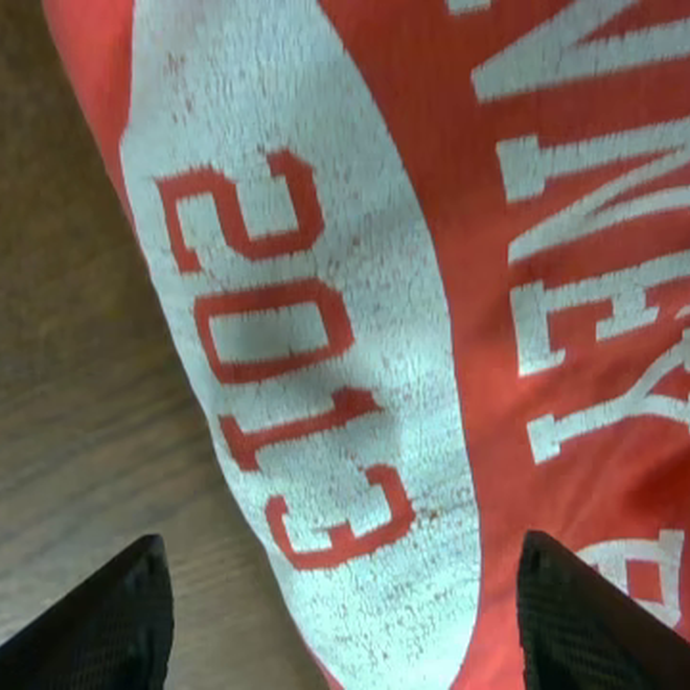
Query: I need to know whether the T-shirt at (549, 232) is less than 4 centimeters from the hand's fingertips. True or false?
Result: false
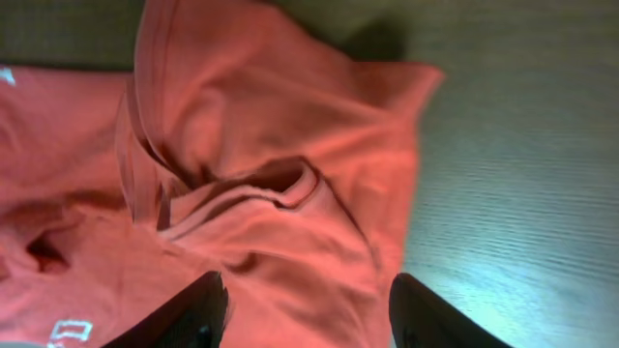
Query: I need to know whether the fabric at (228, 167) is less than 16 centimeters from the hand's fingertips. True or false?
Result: true
